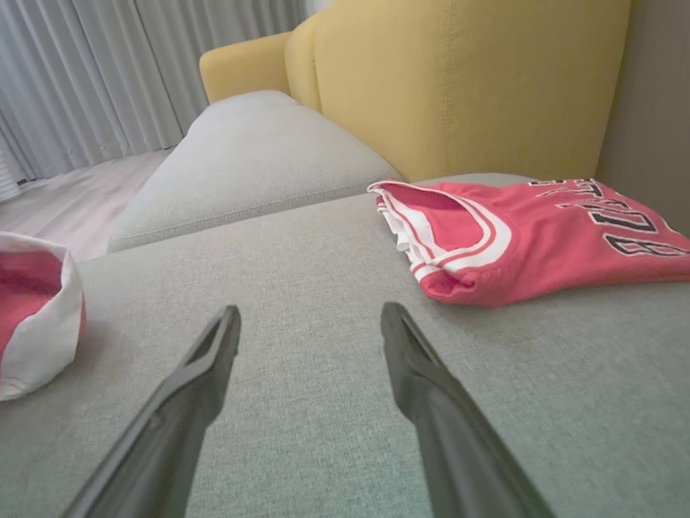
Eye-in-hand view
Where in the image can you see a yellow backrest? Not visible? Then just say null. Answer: column 457, row 73
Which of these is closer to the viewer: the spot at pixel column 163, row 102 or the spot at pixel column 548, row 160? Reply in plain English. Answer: Of the spot at pixel column 163, row 102 and the spot at pixel column 548, row 160, nearest the camera position is the spot at pixel column 548, row 160.
